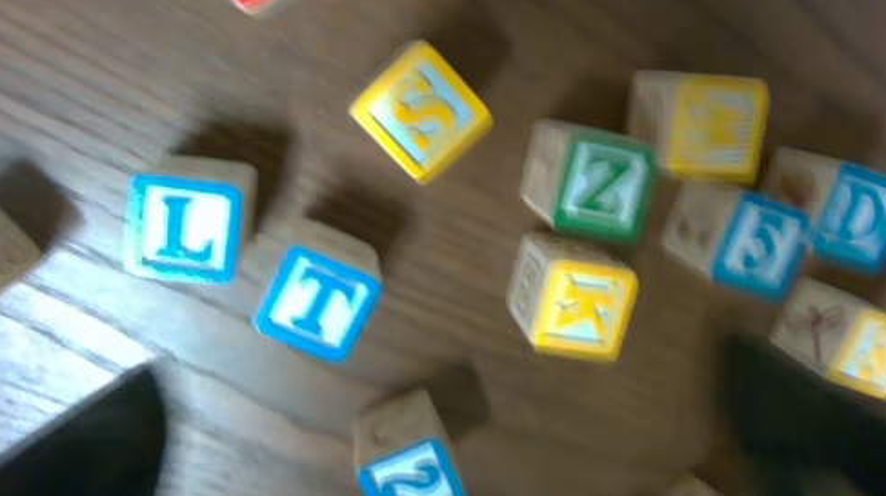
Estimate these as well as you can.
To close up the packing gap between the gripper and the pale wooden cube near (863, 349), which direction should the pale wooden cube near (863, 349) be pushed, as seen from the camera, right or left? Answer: Left.
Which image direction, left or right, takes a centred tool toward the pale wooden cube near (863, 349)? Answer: Right.
